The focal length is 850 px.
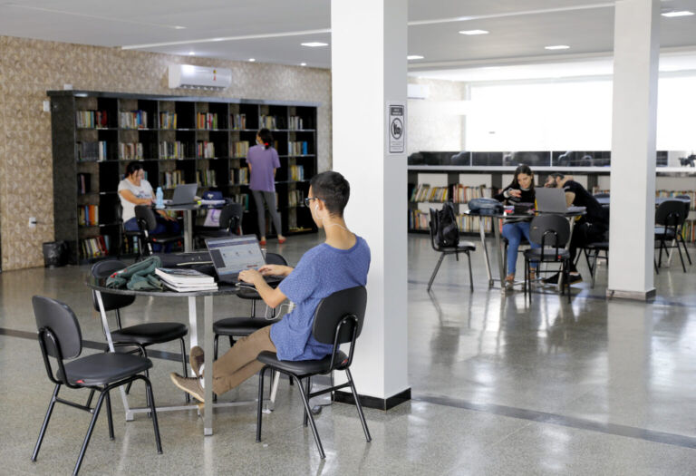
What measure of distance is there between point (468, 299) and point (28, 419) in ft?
15.7

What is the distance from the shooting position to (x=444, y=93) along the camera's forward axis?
19.2m

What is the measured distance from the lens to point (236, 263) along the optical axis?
457cm

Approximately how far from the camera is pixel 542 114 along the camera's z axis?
1928 cm

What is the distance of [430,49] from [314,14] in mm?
3746

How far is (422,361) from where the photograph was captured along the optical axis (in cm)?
605

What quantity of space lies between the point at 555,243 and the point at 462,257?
340 centimetres

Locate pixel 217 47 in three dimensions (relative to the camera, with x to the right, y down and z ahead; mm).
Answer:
(-1811, -2650, 11828)

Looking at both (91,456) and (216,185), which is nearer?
(91,456)

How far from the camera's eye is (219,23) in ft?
31.0

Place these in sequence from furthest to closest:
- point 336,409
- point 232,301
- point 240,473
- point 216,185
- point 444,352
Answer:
point 216,185 > point 232,301 > point 444,352 > point 336,409 > point 240,473

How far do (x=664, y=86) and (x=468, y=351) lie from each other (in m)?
13.5

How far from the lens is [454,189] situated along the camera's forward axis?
566 inches

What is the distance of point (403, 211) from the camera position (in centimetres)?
496

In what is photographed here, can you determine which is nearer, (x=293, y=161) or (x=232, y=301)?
(x=232, y=301)

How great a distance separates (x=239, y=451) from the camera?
420 cm

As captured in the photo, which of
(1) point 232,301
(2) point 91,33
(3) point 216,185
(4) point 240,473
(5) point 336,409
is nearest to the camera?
(4) point 240,473

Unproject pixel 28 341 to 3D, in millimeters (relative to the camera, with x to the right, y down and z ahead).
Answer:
(-2483, 803, 6602)

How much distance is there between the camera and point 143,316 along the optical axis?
24.7ft

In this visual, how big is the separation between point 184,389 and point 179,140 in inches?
342

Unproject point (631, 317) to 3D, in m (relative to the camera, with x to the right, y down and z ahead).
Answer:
(2.49, 0.70, 7.46)

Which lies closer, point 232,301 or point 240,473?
point 240,473

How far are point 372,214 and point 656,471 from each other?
1972 millimetres
